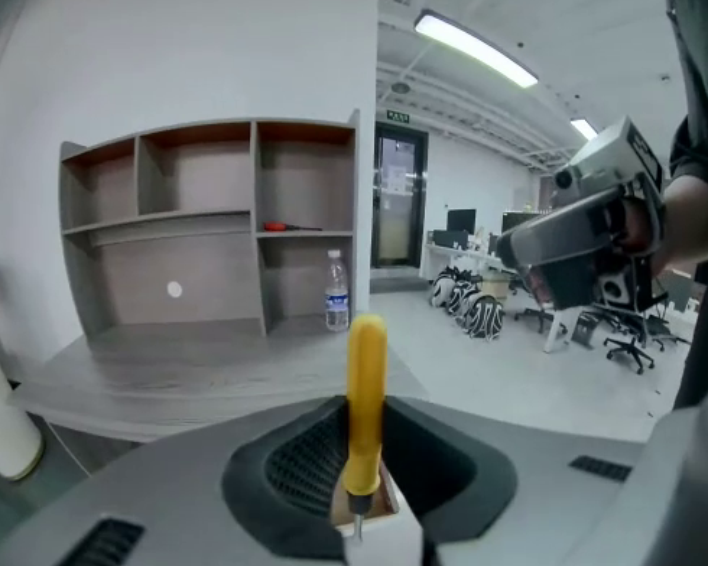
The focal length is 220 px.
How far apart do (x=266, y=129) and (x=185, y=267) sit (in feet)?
1.479

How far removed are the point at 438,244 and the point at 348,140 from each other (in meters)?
3.055

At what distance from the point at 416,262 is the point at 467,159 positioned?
2096 mm

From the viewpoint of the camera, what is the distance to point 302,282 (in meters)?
0.679

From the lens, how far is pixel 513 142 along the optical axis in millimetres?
2923

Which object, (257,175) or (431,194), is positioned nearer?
(257,175)

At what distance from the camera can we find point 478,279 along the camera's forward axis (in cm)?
241.8

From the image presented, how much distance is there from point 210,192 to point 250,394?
0.544 metres

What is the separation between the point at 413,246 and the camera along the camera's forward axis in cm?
361.0

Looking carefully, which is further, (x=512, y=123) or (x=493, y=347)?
(x=512, y=123)

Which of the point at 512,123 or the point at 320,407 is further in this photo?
the point at 512,123

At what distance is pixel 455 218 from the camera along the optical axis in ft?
9.866

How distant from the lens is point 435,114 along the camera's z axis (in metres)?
2.662

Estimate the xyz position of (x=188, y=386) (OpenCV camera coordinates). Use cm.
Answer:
(-32.9, 19.8, 34.6)

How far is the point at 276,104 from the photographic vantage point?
0.525m

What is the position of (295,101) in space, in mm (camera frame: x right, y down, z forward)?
(-177, -537, 536)

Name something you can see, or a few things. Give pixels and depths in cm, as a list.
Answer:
- yellow-handled screwdriver (364, 393): 9.9 cm

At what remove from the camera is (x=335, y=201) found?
0.638m
